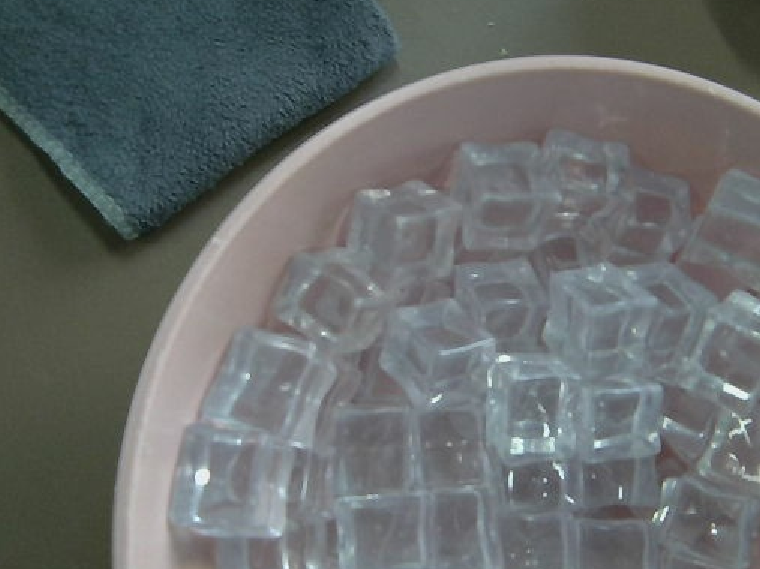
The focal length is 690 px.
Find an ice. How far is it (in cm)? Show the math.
Location: (231, 479)
Edge pixels: (224, 535), (238, 429)
Size in the image = √((238 - 224)² + (535 - 429)²) = 107 px
Actual size ≈ 2.4 cm
Distance from the camera = focal length · actual size / size in the image = 690 · 2.4 / 107 = 15.5 cm
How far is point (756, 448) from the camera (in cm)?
18.9
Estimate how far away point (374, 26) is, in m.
0.249
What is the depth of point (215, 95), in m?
0.239
